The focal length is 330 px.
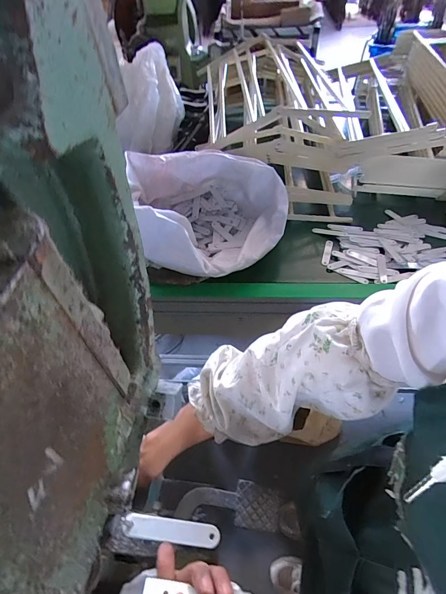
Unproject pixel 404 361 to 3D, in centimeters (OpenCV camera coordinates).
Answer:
(13.1, 4.7, 23.6)

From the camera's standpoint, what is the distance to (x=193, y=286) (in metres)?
0.76

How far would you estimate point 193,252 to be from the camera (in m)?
0.65

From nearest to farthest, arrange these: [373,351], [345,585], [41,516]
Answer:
[41,516], [373,351], [345,585]

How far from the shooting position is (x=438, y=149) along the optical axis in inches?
30.98

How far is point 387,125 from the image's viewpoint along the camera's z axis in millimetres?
1383

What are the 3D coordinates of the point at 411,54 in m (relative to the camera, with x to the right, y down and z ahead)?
(0.647, -0.832, 1.120)

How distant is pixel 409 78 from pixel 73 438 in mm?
1509

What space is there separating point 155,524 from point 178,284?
1.695 feet

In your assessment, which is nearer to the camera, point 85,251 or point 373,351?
point 85,251

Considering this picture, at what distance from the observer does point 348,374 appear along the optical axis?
0.27 metres

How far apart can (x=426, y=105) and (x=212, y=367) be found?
1.25 m

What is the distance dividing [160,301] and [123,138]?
532 mm

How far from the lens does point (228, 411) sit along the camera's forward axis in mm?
371

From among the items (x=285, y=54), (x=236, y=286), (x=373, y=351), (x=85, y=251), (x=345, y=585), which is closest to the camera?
(x=85, y=251)

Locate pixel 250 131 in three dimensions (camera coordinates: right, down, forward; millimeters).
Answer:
(73, -436, 862)

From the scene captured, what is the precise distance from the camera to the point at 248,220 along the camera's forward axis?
2.739ft

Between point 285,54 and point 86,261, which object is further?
point 285,54

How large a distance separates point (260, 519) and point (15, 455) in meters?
1.21

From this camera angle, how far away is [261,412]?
353 millimetres

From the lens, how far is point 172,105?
3.351 feet

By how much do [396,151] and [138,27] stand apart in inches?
58.36

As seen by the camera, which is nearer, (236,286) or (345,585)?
(345,585)
